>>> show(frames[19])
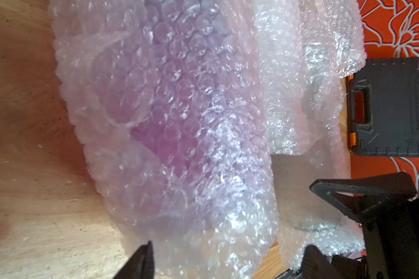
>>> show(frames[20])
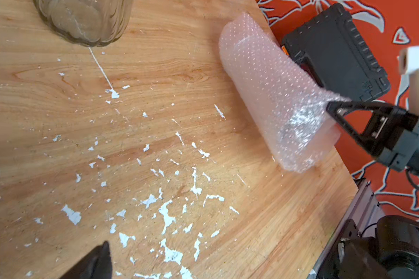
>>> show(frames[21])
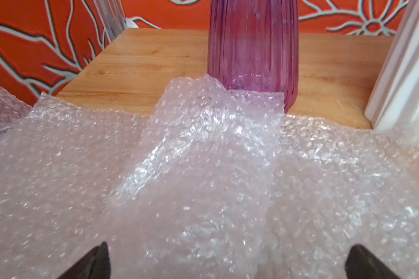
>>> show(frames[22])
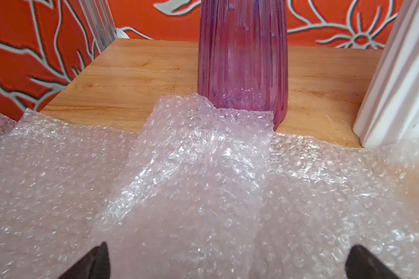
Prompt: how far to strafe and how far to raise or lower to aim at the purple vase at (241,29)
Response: In its own frame, the gripper should go toward the purple vase at (241,29) by 0.011 m right and 0.066 m up.

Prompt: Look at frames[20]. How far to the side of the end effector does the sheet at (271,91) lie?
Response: The lateral move that lines the hand up with the sheet at (271,91) is 0.066 m right.

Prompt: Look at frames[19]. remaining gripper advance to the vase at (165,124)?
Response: Depth-wise, along the approach, the vase at (165,124) lies in front of the fingers by 0.042 m.

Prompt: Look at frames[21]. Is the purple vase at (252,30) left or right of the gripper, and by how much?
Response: The TCP must translate sideways to align with the purple vase at (252,30), by 0.020 m right.

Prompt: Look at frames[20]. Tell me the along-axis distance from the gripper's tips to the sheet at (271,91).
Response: The approach-axis offset between the TCP and the sheet at (271,91) is 0.285 m.

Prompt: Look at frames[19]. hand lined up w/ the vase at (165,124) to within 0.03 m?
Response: No

